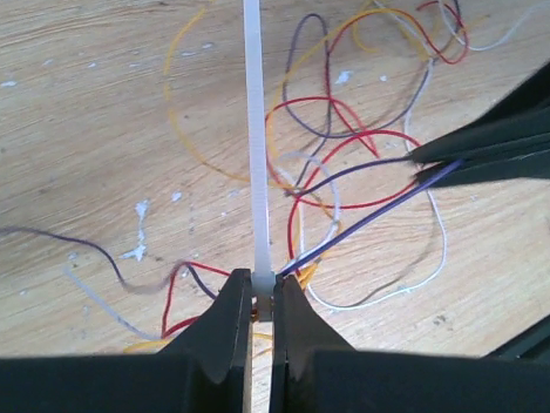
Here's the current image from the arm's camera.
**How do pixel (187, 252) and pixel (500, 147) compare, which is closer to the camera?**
pixel (500, 147)

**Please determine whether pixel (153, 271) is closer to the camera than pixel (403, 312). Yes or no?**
Yes.

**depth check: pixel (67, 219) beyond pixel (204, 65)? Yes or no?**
No.

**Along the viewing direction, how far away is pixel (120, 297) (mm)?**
288

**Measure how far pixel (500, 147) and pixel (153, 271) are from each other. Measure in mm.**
222

